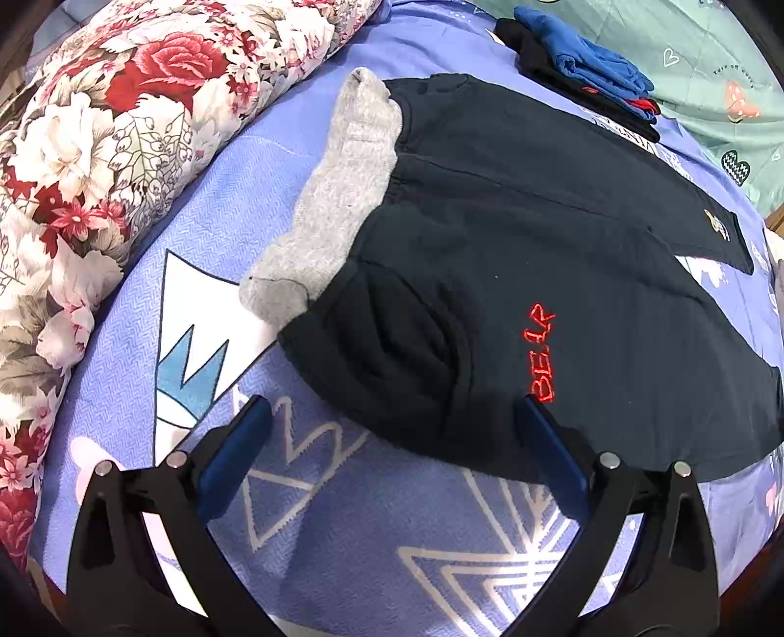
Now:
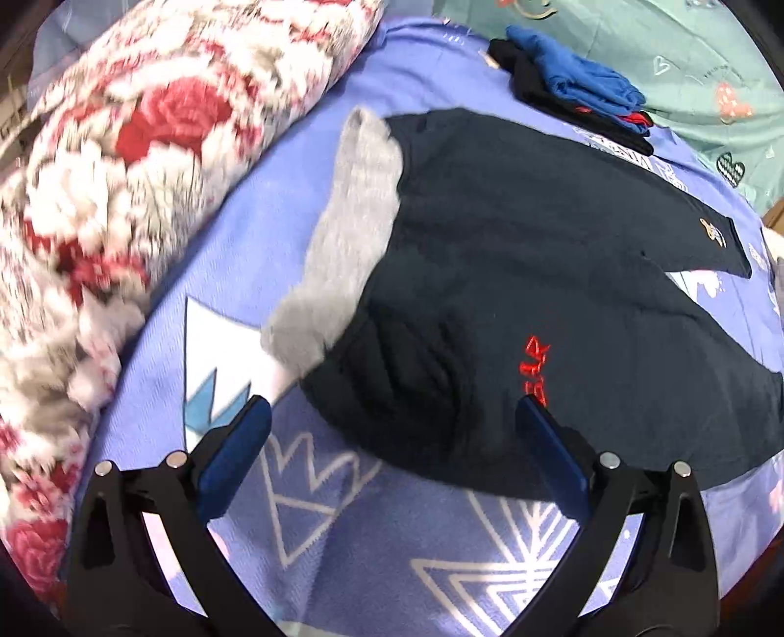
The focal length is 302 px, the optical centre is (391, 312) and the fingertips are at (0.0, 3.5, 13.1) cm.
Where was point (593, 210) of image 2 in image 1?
[598, 188]
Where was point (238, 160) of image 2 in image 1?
[232, 115]
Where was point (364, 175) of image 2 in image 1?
[361, 131]
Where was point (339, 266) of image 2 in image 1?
[329, 218]
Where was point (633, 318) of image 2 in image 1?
[638, 293]
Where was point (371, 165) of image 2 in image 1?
[368, 122]
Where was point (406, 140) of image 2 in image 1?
[406, 102]
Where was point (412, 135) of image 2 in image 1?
[413, 97]
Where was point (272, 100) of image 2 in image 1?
[270, 58]
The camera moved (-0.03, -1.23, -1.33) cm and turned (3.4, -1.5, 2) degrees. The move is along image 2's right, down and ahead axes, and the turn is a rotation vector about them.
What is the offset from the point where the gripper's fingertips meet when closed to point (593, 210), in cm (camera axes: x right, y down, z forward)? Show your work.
Same point in image 1: (598, 188)
Lens distortion: too large to triangulate
Depth by eye: about 19.7 cm
Right of the camera: about 16.6 cm
Down from the camera: about -8.3 cm
From the fingertips = (right, down, depth) - fingertips = (16.6, -8.3, 19.7) - (0.0, 3.5, 13.1) = (16.6, -11.8, 6.6) cm
Is that point where the fingertips would close? no
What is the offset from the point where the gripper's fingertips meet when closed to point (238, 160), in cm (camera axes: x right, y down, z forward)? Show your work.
Same point in image 1: (232, 115)
Lens distortion: too large to triangulate
Depth by eye: about 17.3 cm
Right of the camera: about -10.7 cm
Down from the camera: about -10.7 cm
From the fingertips = (right, down, depth) - fingertips = (-10.7, -10.7, 17.3) - (0.0, 3.5, 13.1) = (-10.7, -14.2, 4.2) cm
Is that point where the fingertips would close? no
